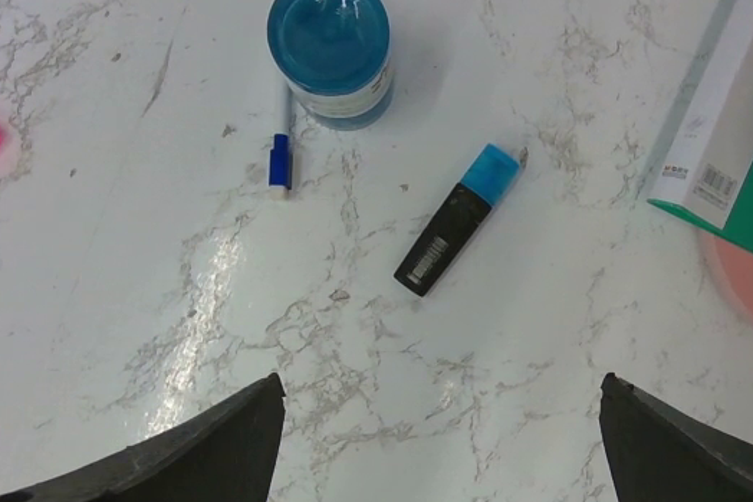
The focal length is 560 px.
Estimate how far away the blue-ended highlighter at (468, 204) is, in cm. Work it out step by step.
True span ≈ 10.5 cm
Opposite edges: (405, 286), (507, 154)
Span in the image = √((507 − 405)² + (286 − 154)²) = 167 px
Distance = focal length × true span / span in the image = 560 × 10.5 / 167 = 35.2 cm
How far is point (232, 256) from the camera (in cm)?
36.3
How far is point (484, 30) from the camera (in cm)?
36.7
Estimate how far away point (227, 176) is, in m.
0.362
